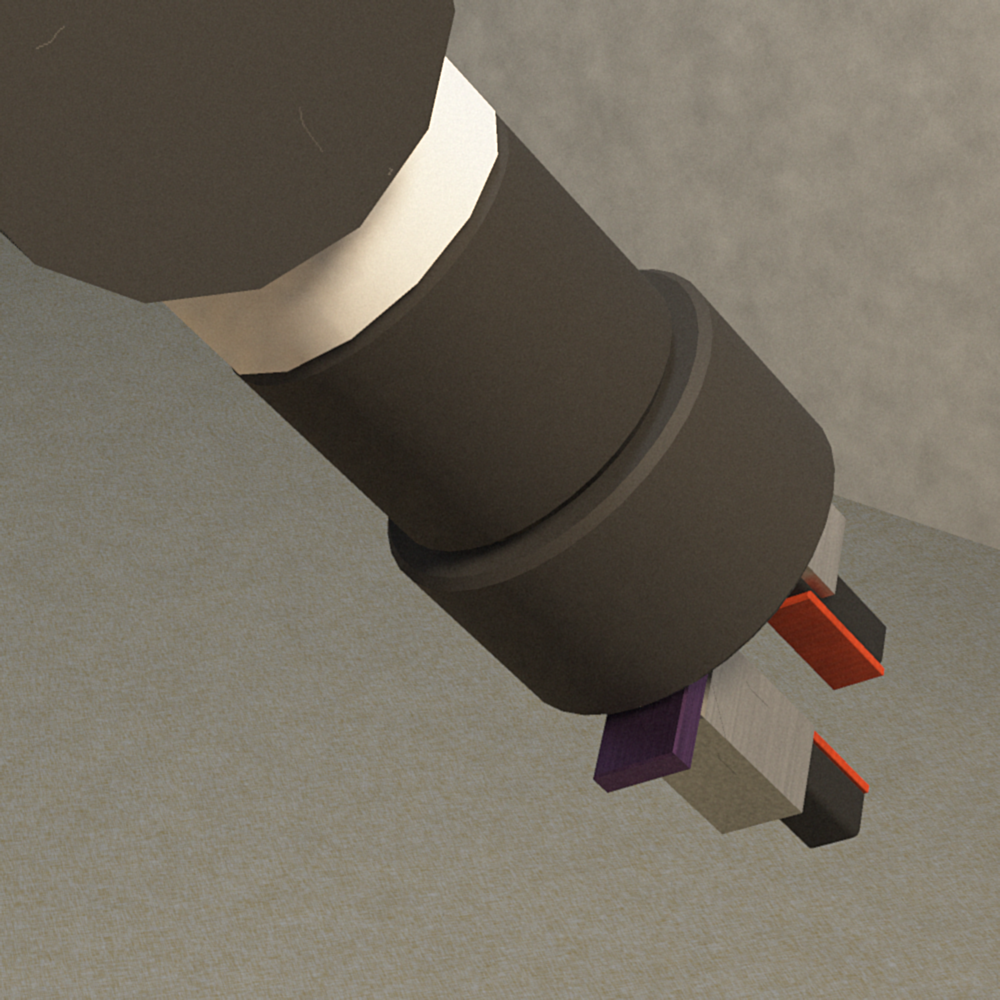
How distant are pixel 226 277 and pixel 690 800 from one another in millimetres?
169

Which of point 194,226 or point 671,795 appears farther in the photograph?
point 671,795

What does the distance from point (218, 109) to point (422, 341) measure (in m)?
0.07

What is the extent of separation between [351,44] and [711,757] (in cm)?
17.5

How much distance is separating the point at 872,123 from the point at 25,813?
1271 millimetres

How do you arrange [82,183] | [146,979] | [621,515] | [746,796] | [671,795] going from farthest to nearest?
[671,795] > [146,979] > [746,796] > [621,515] > [82,183]

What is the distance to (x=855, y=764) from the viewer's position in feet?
8.17

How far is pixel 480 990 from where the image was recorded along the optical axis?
6.910 feet

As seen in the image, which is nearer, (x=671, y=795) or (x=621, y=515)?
(x=621, y=515)

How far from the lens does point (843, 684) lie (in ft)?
1.95

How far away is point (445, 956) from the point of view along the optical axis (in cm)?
215.1

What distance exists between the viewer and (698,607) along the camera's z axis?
0.50m

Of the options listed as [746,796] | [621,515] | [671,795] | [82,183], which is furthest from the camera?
[671,795]

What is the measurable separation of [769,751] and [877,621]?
7.1 centimetres

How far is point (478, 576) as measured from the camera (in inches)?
19.75

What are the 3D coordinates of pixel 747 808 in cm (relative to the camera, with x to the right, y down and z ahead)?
(5.2, 6.4, 53.9)

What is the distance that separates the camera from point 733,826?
54.5cm

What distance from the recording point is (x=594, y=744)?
2.51 metres

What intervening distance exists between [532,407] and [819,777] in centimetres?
12.2

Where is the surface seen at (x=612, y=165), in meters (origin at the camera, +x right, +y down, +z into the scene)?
(0.141, -0.418, 3.229)

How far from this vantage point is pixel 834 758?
56.0 centimetres

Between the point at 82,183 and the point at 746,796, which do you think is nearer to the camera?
the point at 82,183

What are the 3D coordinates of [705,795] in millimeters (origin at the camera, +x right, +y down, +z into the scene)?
(43, 62, 539)
